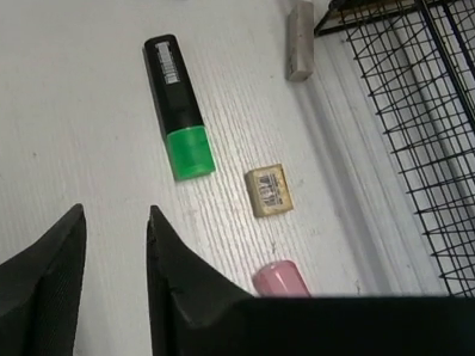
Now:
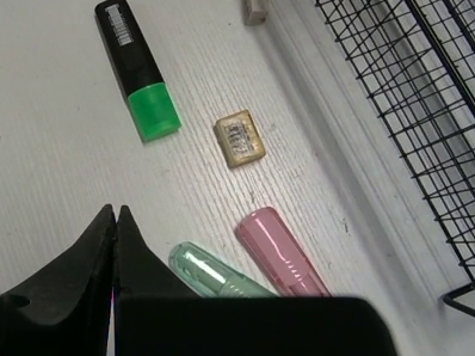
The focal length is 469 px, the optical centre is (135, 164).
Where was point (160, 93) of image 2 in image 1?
[199, 136]
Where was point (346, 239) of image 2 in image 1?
hidden
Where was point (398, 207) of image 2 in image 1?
[409, 277]
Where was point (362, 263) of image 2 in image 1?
hidden
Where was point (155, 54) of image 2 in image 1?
[197, 95]
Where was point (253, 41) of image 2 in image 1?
[292, 97]
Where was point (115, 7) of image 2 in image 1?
[165, 45]
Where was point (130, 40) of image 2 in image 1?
[177, 79]
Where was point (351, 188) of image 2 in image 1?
[368, 252]
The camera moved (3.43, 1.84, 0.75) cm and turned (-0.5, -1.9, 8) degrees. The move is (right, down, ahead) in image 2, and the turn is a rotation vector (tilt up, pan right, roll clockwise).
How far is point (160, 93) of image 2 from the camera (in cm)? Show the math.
Same point in image 1: (199, 136)
Lens distortion: small
With the camera's turn undone = (199, 136) rotated by (0.5, 1.9, -8) degrees = (210, 122)
Shift in x = 210 - 160 = 50 px
Pixels from centre = 210 - 135 = 75 px
Depth = (focal length × move right - pixels from centre × move ahead) / shift = (469 × 3.43 - 75 × 0.75) / 50 = (1608.67 - 56.25) / 50 = 1552.42 / 50 = 31.0 cm
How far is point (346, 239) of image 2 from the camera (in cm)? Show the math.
Same point in image 1: hidden, so can't triangulate
Depth by eye ≈ 29.5 cm
